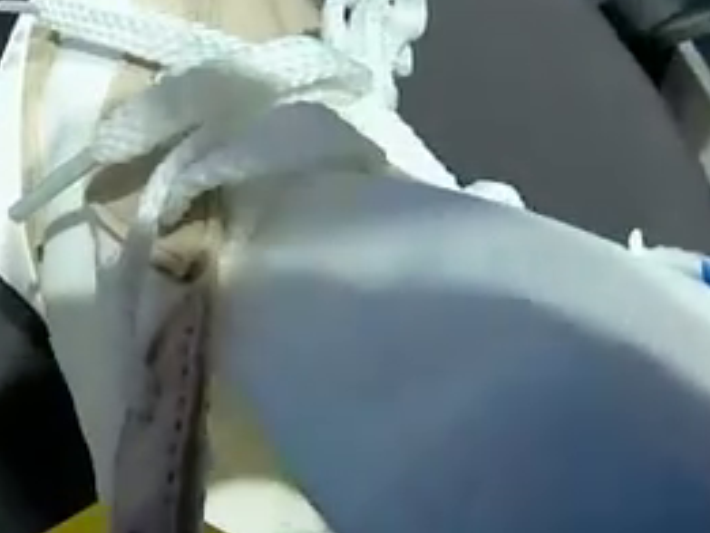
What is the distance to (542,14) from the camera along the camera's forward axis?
332mm

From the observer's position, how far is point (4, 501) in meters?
0.176

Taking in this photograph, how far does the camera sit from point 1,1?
0.199 metres

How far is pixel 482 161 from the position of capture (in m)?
0.288

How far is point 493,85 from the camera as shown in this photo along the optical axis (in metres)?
0.301

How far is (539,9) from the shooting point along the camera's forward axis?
33.3 cm

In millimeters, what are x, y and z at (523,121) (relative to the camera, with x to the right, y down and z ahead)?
(98, -79, 306)

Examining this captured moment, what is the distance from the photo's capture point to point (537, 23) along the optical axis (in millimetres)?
328

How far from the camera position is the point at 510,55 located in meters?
0.311

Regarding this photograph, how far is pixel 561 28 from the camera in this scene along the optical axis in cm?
33.8
